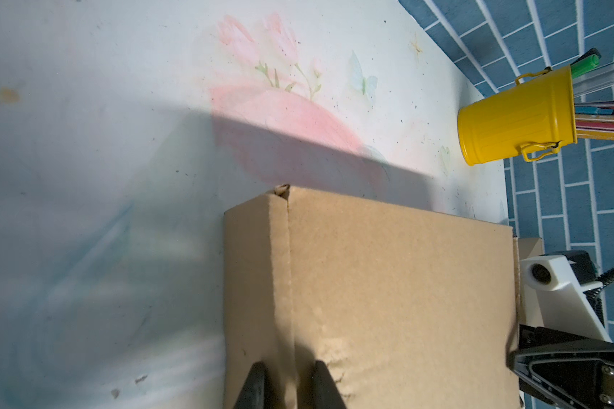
Query: If a crop mistakenly cut the yellow pencil cup @ (514,116) out of the photo, which half was removed, right or left?
Result: right
Query: Trimming one side off the image so that the yellow pencil cup @ (514,116) stays in, which side goes, the left or right?
Result: left
